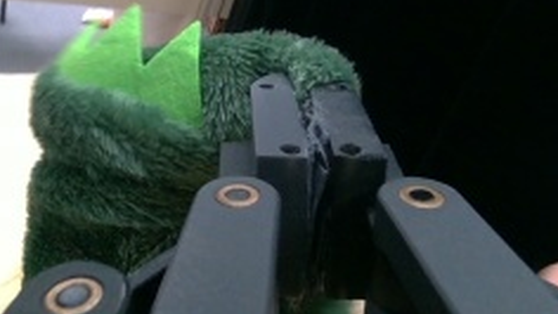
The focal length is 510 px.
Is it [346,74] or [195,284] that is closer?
[195,284]

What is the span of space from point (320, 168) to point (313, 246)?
1.4 cm

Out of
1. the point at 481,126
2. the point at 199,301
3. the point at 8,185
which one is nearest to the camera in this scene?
the point at 199,301

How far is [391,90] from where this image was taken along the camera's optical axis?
4.386 feet

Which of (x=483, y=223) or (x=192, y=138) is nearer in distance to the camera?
(x=483, y=223)

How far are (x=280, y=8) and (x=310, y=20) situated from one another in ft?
0.410

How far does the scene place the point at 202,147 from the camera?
122 millimetres

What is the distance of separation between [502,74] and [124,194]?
46.45 inches

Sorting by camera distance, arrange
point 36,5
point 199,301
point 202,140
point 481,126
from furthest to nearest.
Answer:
point 36,5 > point 481,126 > point 202,140 > point 199,301

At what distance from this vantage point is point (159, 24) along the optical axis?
1.846 metres

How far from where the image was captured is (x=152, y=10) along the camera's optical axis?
1794mm

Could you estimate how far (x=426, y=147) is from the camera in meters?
1.298

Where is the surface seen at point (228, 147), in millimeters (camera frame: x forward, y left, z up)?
(104, 10, 2)

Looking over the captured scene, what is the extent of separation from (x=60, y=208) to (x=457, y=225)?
0.097m

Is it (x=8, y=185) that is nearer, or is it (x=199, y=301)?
(x=199, y=301)

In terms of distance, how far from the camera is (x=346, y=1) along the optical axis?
138.2cm

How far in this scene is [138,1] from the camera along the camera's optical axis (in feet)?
5.699

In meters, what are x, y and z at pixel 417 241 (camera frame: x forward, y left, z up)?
(0.069, -0.018, -0.011)

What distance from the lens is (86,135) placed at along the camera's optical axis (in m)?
0.122

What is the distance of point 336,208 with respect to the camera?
0.300 ft

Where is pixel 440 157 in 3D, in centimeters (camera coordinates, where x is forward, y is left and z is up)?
(127.7, -39.0, 0.3)

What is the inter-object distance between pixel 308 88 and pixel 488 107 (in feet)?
3.814

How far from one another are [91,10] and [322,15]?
146.2 cm
